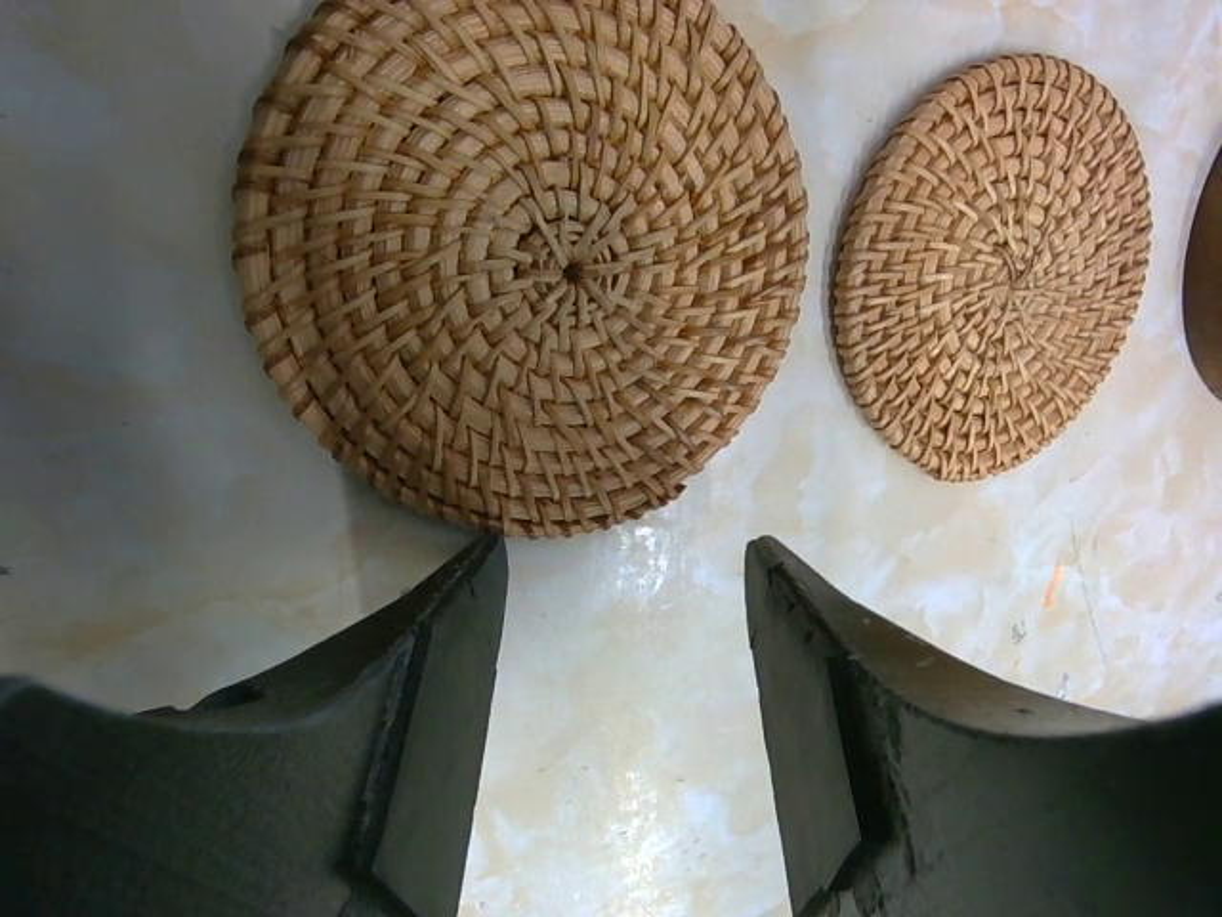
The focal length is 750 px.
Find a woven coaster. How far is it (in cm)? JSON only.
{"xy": [990, 272], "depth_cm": 17.6}
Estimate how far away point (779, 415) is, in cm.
17.1
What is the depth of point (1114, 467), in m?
0.224
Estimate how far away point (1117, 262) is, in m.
0.191
